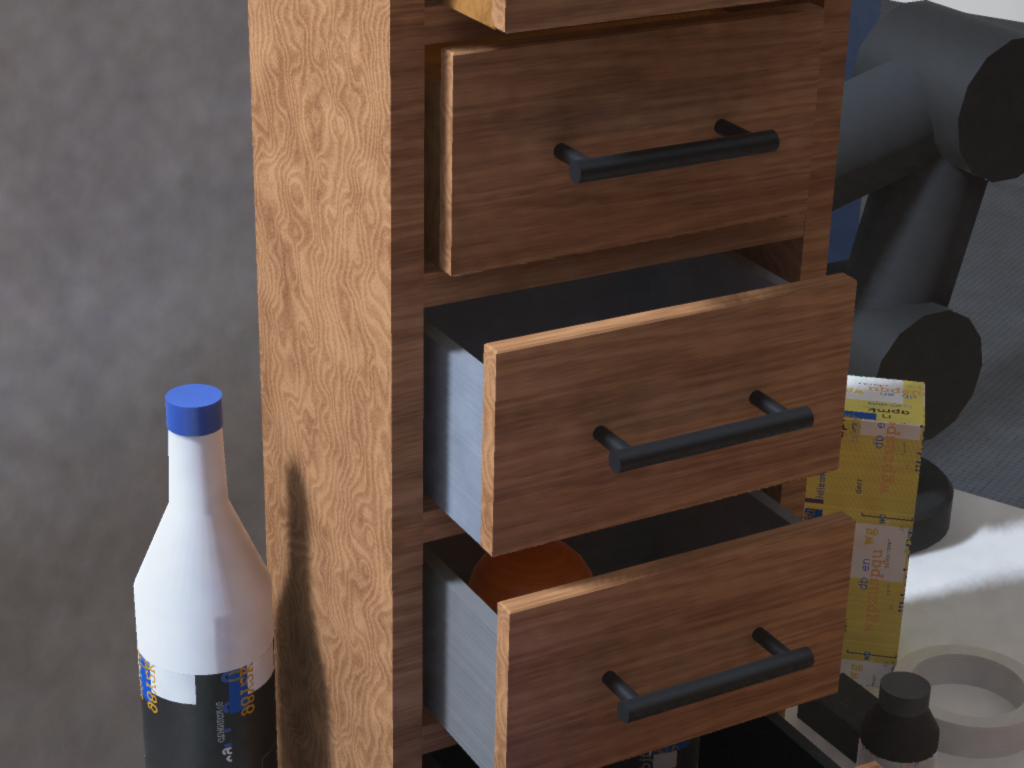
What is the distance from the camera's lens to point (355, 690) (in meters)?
1.088

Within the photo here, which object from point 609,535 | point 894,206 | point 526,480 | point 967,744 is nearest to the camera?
point 526,480

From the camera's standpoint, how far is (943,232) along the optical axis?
1.466 meters

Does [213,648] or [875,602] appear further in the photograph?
[875,602]

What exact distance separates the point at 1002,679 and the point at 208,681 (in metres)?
0.565

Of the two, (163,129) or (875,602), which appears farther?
(163,129)

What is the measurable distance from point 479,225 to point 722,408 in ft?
0.522

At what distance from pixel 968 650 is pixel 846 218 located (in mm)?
1482

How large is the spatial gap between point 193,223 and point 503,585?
0.561m

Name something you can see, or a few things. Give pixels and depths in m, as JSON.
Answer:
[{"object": "bottle", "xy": [900, 725], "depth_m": 1.189}]

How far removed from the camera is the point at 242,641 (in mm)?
1096

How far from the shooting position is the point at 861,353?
1472mm

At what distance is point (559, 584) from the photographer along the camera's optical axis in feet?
3.554

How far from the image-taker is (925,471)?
5.221ft

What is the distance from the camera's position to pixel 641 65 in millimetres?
954

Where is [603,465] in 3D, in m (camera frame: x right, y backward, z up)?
(0.045, -0.976, -0.040)

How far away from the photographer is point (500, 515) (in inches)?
37.67

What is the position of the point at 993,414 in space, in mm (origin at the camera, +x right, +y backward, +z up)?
(772, -3206, -49)
